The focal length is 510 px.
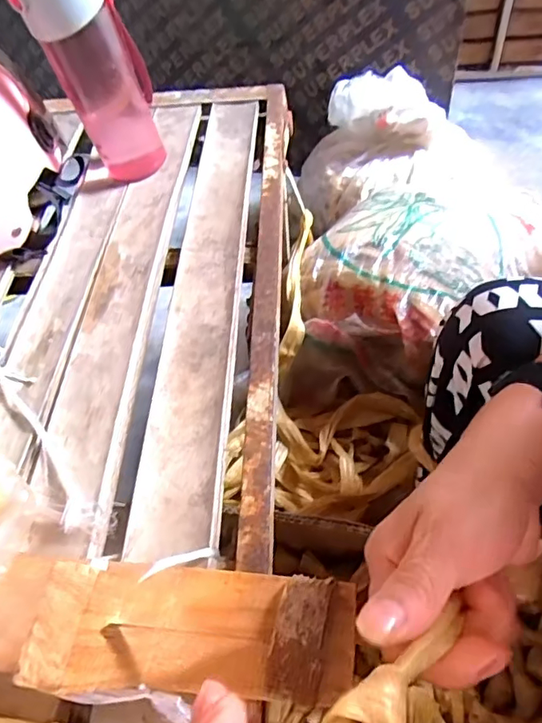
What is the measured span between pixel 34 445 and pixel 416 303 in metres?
0.393

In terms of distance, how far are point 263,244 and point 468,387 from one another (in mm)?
240

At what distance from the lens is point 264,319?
435 mm

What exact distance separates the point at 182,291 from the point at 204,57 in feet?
2.879

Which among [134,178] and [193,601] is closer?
[193,601]

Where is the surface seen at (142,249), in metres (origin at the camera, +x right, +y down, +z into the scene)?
(-0.121, -0.108, 0.494)

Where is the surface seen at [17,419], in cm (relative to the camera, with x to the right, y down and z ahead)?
(-18.8, 4.3, 40.2)

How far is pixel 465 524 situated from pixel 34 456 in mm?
302

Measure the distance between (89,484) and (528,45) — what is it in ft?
6.119

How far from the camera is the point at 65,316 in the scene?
462mm

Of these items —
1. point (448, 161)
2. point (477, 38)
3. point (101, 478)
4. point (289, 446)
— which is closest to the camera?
point (101, 478)

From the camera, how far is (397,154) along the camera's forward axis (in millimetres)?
956

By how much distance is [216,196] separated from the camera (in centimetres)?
54.0

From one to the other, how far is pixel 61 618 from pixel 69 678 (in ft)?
0.067

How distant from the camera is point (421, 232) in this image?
64.7cm

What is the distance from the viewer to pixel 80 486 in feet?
1.180

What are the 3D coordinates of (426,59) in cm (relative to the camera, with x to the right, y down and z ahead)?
(33.8, -65.5, 105.3)

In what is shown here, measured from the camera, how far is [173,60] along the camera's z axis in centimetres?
112.8

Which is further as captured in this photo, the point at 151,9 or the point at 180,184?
the point at 151,9

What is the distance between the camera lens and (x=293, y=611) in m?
0.277

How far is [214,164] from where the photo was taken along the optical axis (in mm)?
570

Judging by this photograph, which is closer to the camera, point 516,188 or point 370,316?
point 370,316

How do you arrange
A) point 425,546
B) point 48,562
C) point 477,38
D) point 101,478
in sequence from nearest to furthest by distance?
point 425,546
point 48,562
point 101,478
point 477,38
